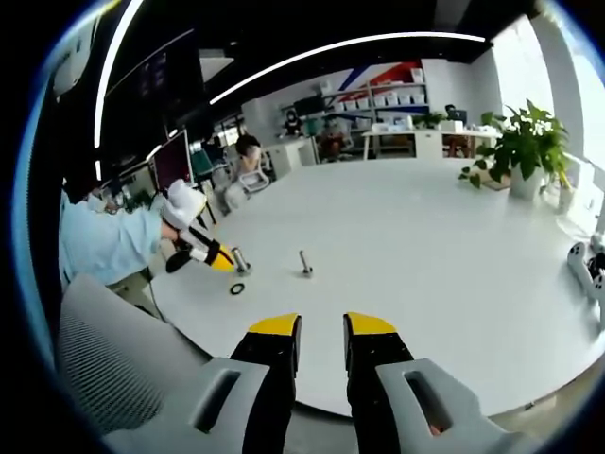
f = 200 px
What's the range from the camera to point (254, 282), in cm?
roughly 40.1 cm
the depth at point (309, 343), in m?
roughly 0.255 m
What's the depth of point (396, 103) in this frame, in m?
roughly 4.180 m
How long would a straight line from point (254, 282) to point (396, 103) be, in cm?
roughly 548.3 cm
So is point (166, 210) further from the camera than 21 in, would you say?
no
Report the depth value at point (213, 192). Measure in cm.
roughly 219.9 cm
